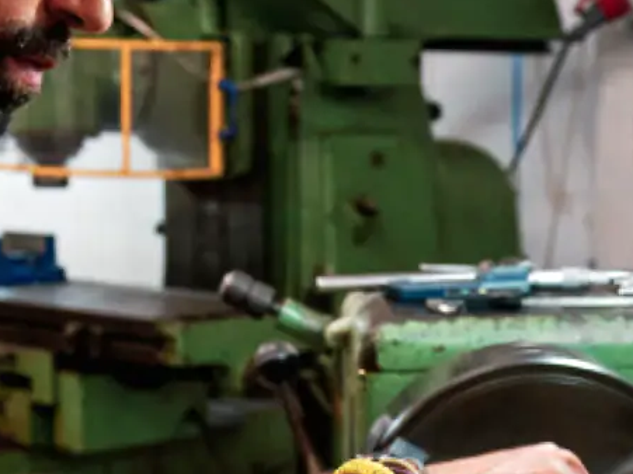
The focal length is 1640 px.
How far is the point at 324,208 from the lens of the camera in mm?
2797

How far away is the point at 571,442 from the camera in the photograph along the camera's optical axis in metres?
1.24

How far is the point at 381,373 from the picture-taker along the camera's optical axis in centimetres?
139

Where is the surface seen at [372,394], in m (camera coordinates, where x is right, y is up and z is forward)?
(0.05, -0.13, 1.39)

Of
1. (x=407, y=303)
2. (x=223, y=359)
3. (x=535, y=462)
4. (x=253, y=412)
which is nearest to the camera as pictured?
(x=535, y=462)

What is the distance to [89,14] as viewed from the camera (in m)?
1.09

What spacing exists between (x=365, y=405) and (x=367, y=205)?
1421 mm

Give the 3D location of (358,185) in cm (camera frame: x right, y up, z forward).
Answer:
(7, 9, 283)

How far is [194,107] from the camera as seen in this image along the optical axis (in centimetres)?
275

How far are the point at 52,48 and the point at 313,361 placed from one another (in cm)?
90

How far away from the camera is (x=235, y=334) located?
7.85ft

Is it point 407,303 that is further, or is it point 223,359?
point 223,359

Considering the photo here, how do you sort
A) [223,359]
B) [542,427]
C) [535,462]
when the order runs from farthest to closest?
[223,359] → [542,427] → [535,462]

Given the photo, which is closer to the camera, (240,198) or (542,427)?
(542,427)

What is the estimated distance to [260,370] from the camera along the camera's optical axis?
1712mm

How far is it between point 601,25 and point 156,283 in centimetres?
118

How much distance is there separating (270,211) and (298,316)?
1197 mm

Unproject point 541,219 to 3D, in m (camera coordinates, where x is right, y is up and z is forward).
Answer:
(0.54, 0.04, 3.91)

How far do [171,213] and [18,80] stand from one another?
191 centimetres

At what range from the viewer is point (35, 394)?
2.49 meters

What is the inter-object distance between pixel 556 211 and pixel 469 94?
346 mm

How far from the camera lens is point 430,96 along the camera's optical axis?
12.8 ft
